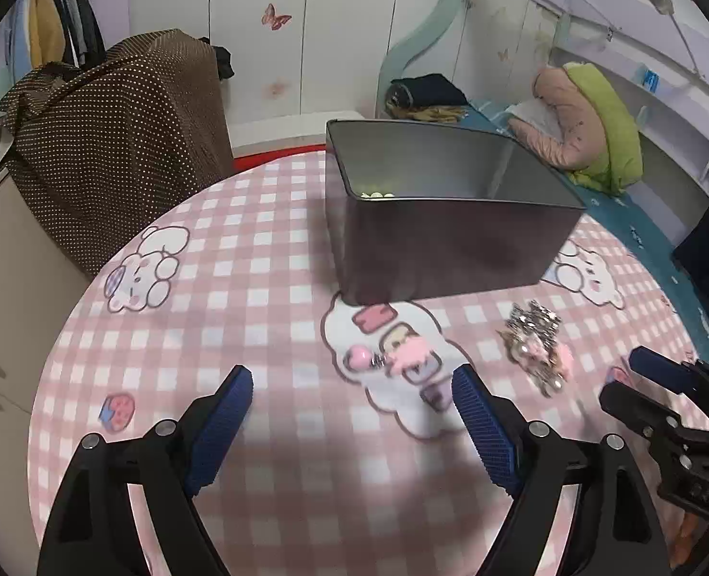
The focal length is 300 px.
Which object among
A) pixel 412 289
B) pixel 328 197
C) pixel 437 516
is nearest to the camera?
pixel 437 516

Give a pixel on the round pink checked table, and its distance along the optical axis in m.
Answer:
[238, 305], 0.158 m

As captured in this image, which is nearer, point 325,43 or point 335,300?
point 335,300

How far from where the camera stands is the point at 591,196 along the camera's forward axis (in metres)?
0.944

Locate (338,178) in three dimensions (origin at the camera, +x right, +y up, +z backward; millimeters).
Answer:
(-8, 53, -135)

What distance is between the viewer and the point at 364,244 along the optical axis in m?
0.128

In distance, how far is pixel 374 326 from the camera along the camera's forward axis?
15.6cm

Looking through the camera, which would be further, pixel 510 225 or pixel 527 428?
pixel 510 225

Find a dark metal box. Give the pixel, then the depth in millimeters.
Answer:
[445, 228], 128 millimeters

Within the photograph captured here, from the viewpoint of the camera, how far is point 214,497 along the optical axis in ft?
0.307

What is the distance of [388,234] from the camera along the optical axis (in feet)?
0.412

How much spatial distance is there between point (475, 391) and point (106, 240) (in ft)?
2.878

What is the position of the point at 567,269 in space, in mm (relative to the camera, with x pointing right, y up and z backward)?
(174, 15, -197)

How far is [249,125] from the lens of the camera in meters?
1.123

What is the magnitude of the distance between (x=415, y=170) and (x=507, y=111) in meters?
1.448

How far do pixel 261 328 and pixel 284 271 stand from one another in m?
0.041

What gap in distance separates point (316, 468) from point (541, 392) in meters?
0.124

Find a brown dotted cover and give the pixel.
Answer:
[114, 127]

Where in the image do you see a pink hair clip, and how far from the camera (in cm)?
[410,354], 14.6 cm

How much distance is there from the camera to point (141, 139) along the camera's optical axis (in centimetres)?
42.7

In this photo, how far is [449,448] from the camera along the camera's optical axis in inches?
4.56
